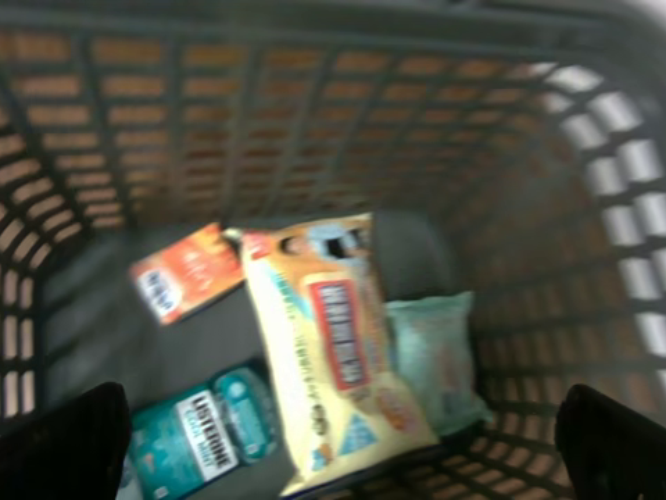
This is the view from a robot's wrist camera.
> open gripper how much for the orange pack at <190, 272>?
52 mm
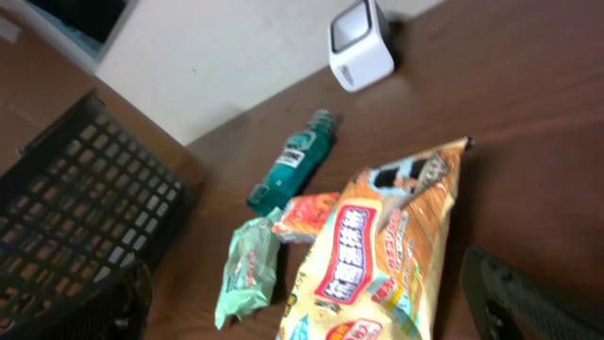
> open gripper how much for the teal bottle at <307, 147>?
51 mm
